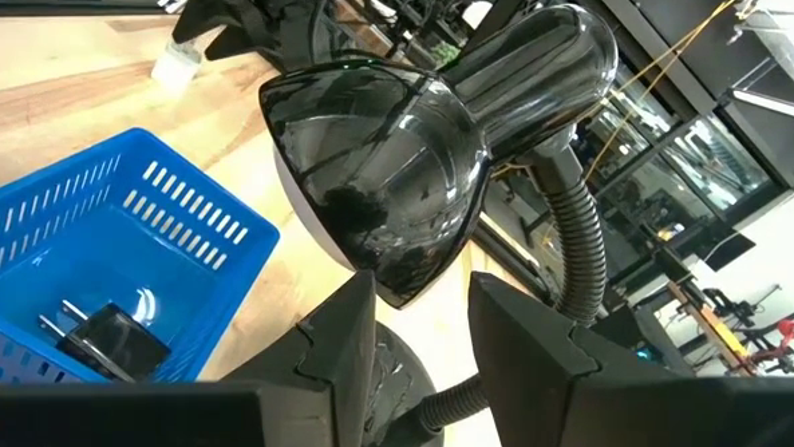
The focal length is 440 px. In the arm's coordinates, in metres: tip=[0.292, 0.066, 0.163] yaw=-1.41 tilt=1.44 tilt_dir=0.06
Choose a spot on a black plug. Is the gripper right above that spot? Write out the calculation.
Black plug: at (107, 336)
Spot straight below the gripper: below the image
Gap right in the image ≈ -0.066 m
Gap up in the image ≈ 0.076 m
Image right, in the arm's axes = (cos(yaw), sin(yaw)) = (cos(-1.41), sin(-1.41)) = (0.160, -0.987)
Image up, in the arm's axes = (-sin(yaw), cos(yaw)) = (0.987, 0.160)
Move = gap right · image right + gap up · image up = -0.066 · (0.160, -0.987) + 0.076 · (0.987, 0.160) = (0.064, 0.077) m
Target = tip + move = (0.292, 0.066) + (0.064, 0.077) = (0.356, 0.143) m
Distance to move = √(0.064² + 0.077²) = 0.100 m
Lined up (within 0.02 m)? 0.100 ≥ 0.02, so no
